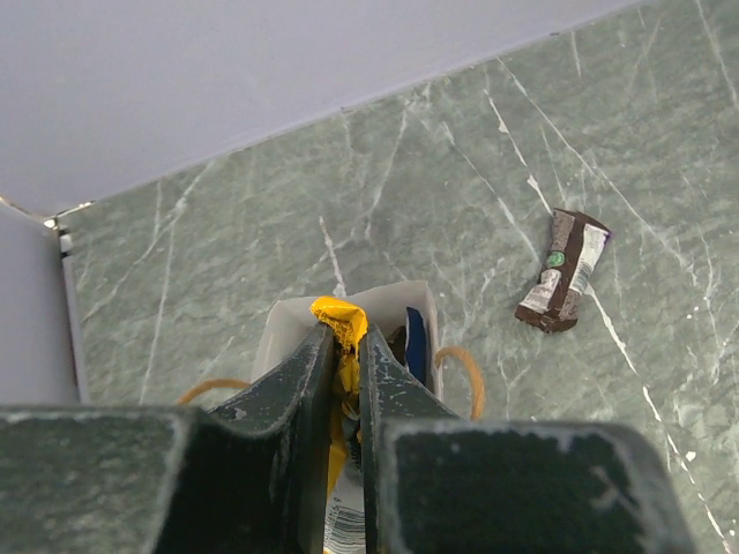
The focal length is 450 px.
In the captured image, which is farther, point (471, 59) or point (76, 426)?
point (471, 59)

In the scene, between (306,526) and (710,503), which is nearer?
(306,526)

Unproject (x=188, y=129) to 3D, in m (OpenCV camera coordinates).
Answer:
(-0.192, -0.161, 0.482)

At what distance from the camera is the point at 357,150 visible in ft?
1.653

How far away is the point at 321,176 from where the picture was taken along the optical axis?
49.9cm

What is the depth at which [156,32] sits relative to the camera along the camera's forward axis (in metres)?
0.374

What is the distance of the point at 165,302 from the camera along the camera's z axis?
1.557 feet

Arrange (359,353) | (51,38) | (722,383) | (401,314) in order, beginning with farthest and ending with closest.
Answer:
(722,383) → (51,38) → (401,314) → (359,353)

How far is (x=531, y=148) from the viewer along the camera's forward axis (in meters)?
0.480

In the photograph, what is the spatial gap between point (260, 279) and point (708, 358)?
42.7cm

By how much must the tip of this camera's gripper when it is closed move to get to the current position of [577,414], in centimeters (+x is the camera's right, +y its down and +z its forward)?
(18.4, 10.0, 24.7)

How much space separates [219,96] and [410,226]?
0.769 ft

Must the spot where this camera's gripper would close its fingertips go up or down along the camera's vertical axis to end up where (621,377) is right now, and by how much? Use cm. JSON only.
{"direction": "down", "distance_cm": 6.9}

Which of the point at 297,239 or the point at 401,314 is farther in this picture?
the point at 297,239

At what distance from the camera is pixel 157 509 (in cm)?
3.4

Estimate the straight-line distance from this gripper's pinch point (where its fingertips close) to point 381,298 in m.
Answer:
0.095

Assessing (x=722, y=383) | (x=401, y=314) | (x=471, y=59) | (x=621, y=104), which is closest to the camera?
(x=401, y=314)

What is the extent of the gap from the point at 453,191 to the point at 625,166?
0.178m

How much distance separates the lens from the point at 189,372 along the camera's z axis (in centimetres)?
44.9

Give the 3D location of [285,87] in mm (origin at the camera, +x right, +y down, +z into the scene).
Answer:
(-86, -202, 472)

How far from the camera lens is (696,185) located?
1.468 ft

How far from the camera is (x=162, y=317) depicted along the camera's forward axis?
47.0 cm

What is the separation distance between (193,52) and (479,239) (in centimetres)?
31.9

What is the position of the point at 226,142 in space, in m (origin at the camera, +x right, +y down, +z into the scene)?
(-0.161, -0.157, 0.515)

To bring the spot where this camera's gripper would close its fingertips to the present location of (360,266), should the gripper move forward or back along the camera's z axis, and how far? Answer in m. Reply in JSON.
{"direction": "forward", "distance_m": 0.313}

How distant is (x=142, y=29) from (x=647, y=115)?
1.625 ft

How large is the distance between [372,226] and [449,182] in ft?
0.311
